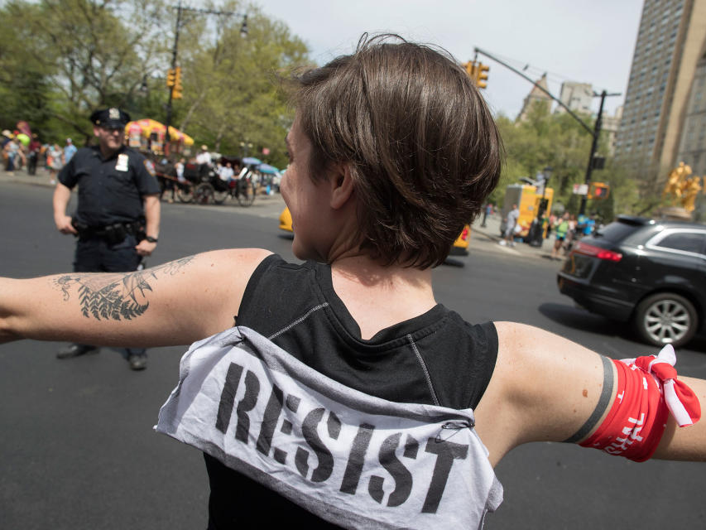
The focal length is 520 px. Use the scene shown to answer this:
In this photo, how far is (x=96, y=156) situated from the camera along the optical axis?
434 cm

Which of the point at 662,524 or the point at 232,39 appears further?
the point at 232,39

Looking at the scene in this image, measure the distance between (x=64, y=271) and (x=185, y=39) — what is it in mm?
25158

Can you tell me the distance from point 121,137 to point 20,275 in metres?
3.27

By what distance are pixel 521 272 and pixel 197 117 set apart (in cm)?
2844

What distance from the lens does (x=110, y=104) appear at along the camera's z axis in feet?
96.7

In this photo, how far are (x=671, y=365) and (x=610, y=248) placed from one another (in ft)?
22.1

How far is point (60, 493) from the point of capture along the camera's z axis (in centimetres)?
266

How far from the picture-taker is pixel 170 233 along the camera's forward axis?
1151cm

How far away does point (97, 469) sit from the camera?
288 centimetres

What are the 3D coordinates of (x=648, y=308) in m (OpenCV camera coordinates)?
(3.98, 0.59, 6.92)

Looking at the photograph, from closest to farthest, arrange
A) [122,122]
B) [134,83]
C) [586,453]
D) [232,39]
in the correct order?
[586,453] < [122,122] < [134,83] < [232,39]

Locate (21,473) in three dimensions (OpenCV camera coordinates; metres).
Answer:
(-1.77, 1.11, 2.77)

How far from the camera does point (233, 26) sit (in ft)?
117

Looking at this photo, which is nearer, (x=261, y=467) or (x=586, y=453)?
(x=261, y=467)

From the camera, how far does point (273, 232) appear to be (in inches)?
559

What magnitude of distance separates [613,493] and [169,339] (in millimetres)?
3183

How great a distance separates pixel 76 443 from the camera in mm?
3118

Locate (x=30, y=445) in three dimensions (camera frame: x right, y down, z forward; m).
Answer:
(-1.89, 1.06, 3.03)

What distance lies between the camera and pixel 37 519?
245cm

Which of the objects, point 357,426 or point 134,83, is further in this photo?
point 134,83

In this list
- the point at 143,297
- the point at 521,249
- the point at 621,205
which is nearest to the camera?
the point at 143,297

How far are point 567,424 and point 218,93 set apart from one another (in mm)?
36064
